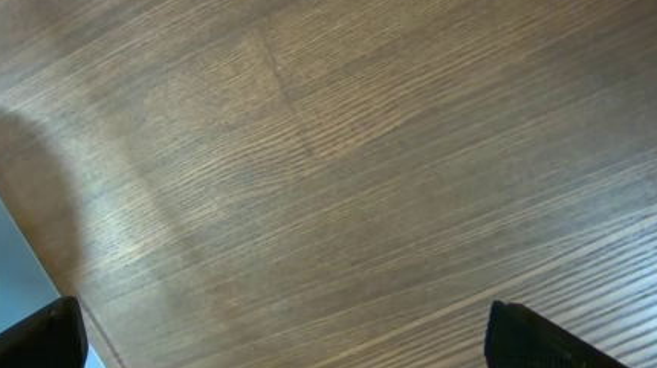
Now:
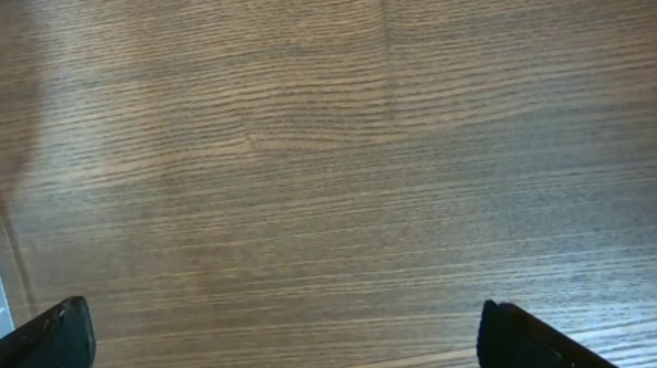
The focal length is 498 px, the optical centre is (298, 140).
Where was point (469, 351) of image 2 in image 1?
[432, 316]
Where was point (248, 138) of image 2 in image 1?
[214, 200]
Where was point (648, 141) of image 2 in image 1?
[514, 110]
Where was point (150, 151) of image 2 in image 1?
[151, 230]
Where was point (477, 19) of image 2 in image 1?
[348, 63]
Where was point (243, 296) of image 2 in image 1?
[248, 318]
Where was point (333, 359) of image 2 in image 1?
[329, 349]
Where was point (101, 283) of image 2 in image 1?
[147, 334]
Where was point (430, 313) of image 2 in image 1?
[390, 293]
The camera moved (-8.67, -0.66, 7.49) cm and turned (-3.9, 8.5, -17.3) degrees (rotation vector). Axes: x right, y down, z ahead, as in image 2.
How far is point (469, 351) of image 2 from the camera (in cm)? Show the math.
Match in image 1: (432, 316)
Lens distortion: small
Corrected for the turn = (432, 316) rotated by (3.9, -8.5, 17.3) degrees = (304, 295)
Disparity in x = 304 − 469 = -165 px
Pixels from centre = 304 − 298 = 6 px
Depth = (focal length × move right − pixels from centre × move ahead) / disparity = (498 × (-8.67) − 6 × 7.49) / (-165) = (-4317.66 − 44.94) / (-165) = -4362.6 / (-165) = 26.4 cm
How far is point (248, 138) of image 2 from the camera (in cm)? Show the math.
Match in image 1: (214, 200)
Lens distortion: small
Corrected for the turn = (214, 200) rotated by (3.9, -8.5, 17.3) degrees = (127, 128)
Disparity in x = 127 − 248 = -121 px
Pixels from centre = 127 − 298 = -171 px
Depth = (focal length × move right − pixels from centre × move ahead) / disparity = (498 × (-8.67) − (-171) × 7.49) / (-121) = (-4317.66 − (-1280.79)) / (-121) = -3036.87 / (-121) = 25.1 cm
